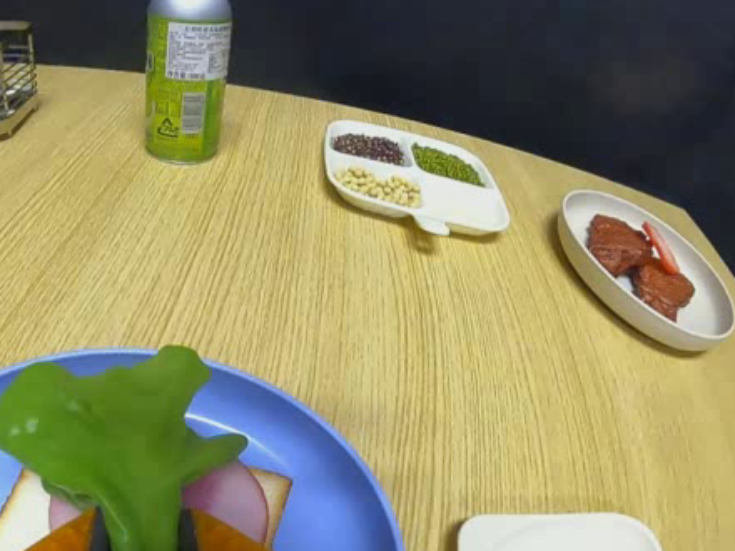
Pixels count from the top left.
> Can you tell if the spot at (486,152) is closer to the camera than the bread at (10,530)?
nope
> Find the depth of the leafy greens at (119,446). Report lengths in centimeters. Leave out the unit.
14.0
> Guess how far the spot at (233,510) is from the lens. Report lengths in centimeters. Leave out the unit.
17.7
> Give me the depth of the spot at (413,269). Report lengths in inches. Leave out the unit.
15.0
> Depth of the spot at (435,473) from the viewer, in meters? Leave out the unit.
0.248
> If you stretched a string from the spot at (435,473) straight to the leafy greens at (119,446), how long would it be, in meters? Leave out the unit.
0.160
